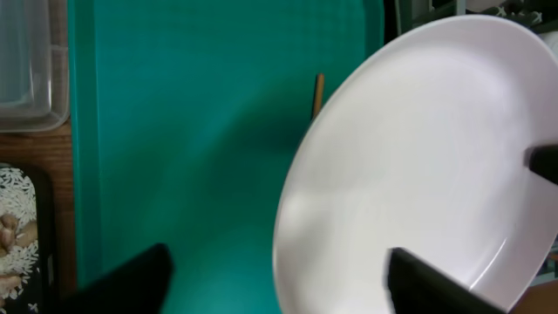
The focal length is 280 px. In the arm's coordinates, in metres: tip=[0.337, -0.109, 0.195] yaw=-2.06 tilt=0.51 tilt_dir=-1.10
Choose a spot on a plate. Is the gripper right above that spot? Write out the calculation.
Plate: pixel (411, 179)
Where the gripper would land: (218, 183)
Gap right in the picture ≈ 0.078 m
Gap up in the picture ≈ 0.022 m
Picture right, in the arm's axes = (cos(yaw), sin(yaw)) = (cos(-2.06), sin(-2.06)) = (-0.470, -0.883)
Picture up, in the arm's axes = (-sin(yaw), cos(yaw)) = (0.883, -0.470)
Move = gap right * picture right + gap up * picture up = 0.078 * (-0.470, -0.883) + 0.022 * (0.883, -0.470) = (-0.017, -0.079) m
New position = tip + move = (0.337, -0.109) + (-0.017, -0.079) = (0.320, -0.188) m
Length of the move = sqrt((-0.017)^2 + (-0.079)^2) = 0.081 m
Lined up (within 0.02 m)? 0.081 >= 0.02, so no
